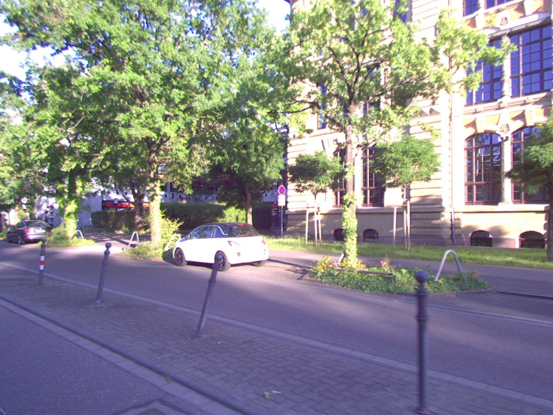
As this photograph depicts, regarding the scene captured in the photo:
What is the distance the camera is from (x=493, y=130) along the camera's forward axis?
61.7 feet

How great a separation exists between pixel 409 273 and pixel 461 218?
1127cm

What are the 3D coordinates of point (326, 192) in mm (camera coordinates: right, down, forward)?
(2506, -722, 20149)

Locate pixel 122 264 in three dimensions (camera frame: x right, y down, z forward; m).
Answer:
(-5.52, 2.01, 15.17)

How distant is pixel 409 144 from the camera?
16031mm

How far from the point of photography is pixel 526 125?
1788 cm

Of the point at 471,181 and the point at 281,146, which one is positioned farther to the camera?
the point at 471,181

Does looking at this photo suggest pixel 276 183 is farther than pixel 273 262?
Yes

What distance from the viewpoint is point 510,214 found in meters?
18.0

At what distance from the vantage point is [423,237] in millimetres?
19968

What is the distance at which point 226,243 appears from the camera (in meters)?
12.4

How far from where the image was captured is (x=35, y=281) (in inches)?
402

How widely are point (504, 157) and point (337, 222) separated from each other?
9.93 metres

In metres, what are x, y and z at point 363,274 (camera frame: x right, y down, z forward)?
(2.08, 1.55, 9.56)

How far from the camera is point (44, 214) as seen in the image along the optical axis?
56.1m

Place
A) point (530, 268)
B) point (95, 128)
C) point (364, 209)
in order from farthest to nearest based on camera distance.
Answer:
point (364, 209), point (95, 128), point (530, 268)

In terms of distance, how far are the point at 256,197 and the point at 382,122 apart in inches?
515

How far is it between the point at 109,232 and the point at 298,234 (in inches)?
956

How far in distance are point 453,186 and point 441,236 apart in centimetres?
266

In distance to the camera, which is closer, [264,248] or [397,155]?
[264,248]

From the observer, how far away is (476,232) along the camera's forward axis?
1939 cm

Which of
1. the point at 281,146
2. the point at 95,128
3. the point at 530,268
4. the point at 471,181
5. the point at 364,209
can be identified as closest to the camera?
the point at 530,268

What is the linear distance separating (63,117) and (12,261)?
560 cm
